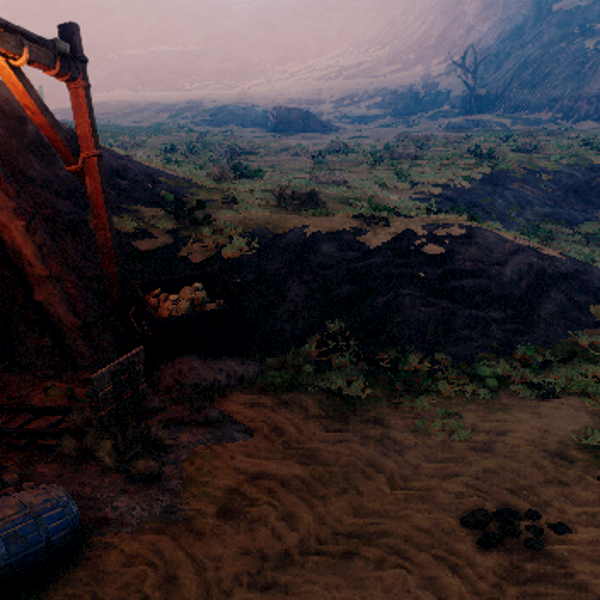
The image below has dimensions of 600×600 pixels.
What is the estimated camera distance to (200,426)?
650cm

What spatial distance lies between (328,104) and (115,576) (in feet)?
231

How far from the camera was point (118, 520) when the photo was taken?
4472 mm

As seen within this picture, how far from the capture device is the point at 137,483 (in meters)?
5.07

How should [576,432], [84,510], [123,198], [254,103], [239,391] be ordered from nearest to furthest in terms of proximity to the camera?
[84,510] < [576,432] < [239,391] < [123,198] < [254,103]

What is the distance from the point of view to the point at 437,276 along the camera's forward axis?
33.1 ft

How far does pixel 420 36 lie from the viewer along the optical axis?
8773 cm

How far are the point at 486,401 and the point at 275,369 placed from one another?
3.07 meters

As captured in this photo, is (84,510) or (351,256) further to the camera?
(351,256)

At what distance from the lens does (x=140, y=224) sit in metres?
10.9

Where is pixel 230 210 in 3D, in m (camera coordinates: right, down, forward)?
(-1.63, -1.96, 12.62)

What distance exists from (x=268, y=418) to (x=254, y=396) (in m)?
0.57

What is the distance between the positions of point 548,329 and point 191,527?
7747 mm

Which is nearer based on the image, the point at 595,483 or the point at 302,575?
the point at 302,575

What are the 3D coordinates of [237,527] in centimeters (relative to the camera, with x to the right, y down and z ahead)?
(-57, 206, 467)

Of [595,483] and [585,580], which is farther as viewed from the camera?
[595,483]

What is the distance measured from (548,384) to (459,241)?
3790 millimetres

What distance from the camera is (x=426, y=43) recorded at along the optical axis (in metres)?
84.9

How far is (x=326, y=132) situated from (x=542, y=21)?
28394mm

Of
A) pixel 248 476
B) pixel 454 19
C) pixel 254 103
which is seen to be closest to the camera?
pixel 248 476

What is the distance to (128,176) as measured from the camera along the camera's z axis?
13.1m

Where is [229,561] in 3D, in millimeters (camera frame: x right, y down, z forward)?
(-567, 2095, 4093)

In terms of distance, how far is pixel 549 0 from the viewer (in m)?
67.8
